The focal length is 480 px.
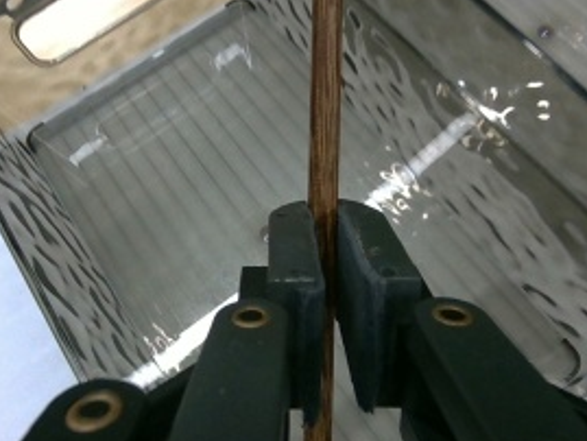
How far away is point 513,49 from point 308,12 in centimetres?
9.3

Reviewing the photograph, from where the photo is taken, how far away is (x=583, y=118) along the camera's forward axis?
0.162m

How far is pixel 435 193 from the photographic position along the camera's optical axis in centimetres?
22.5

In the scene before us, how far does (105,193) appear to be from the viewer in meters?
0.238

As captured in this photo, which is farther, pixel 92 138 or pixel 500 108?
pixel 92 138

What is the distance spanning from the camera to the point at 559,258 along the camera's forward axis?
0.172 metres

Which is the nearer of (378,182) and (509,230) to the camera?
(509,230)

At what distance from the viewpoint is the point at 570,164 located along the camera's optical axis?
0.600 ft

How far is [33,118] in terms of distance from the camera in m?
0.251

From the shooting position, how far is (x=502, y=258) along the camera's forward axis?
0.209 meters

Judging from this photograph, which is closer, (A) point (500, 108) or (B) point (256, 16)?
(A) point (500, 108)

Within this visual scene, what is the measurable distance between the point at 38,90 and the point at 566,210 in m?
0.245

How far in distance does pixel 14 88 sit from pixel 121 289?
0.114 m

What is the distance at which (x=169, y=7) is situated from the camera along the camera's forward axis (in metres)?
0.249

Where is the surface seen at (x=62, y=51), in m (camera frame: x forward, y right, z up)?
(0.231, -0.116, 0.085)

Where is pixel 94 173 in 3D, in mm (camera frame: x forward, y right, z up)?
(242, -103, 24)

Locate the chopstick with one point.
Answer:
(326, 108)

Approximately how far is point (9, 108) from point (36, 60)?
1.20 inches
